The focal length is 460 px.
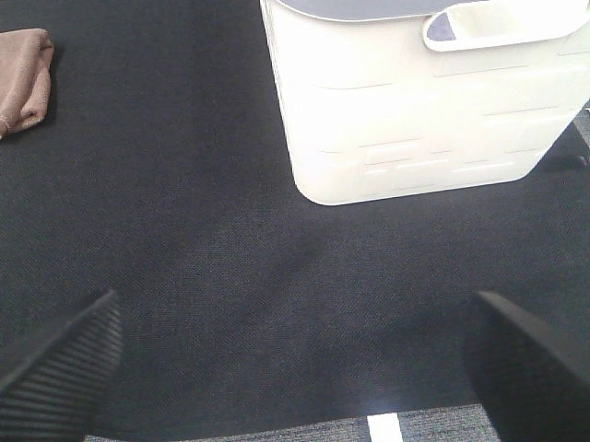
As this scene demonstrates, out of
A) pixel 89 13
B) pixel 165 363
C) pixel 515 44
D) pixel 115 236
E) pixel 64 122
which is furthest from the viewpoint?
pixel 89 13

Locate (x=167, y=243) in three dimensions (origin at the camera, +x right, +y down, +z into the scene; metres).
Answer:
(-0.106, 0.032, 0.383)

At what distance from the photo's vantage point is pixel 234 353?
33.3 centimetres

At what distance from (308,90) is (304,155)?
2.85 inches

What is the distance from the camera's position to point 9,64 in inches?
18.72

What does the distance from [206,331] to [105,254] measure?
0.11 metres

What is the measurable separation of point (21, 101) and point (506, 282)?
47.1 centimetres

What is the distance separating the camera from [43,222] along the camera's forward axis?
393mm

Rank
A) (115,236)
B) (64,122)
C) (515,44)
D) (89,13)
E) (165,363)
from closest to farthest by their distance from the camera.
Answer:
(515,44) → (165,363) → (115,236) → (64,122) → (89,13)

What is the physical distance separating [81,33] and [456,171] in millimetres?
442

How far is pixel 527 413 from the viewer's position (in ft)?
0.28

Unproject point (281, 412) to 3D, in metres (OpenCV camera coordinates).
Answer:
(-0.009, 0.139, 0.312)

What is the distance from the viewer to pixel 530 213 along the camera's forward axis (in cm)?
40.2

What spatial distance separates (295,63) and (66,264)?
24.6cm

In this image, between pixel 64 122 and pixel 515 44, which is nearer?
pixel 515 44

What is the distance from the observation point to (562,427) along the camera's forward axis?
77 mm

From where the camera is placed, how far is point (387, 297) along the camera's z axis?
358 millimetres

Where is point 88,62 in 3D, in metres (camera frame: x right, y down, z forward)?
(-0.225, -0.156, 0.507)

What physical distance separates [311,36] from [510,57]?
0.12 meters

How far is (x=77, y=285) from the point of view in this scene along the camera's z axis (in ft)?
1.18

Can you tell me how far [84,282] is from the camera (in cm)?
36.3

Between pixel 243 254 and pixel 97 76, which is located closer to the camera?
pixel 243 254
